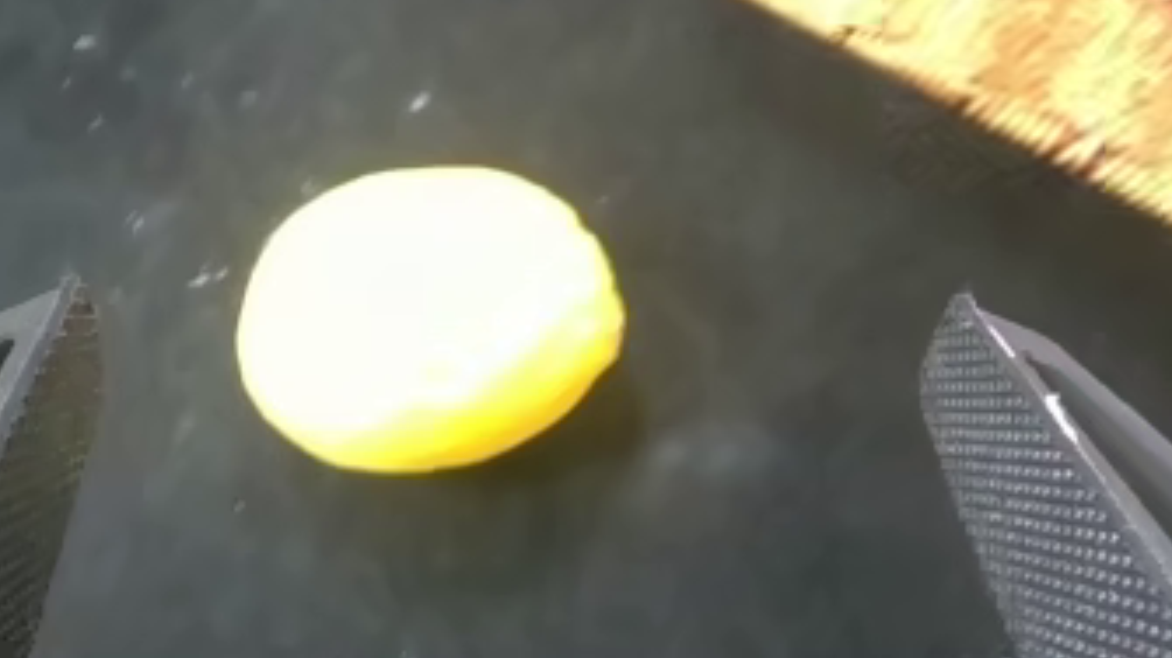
What's the minimum gripper opening that fits around the lemon at [432, 316] (inches)? Just the number.
=> 3.3
Find the depth of the lemon at [432, 316]. Report lengths in inches. Just the number.
=> 9.1
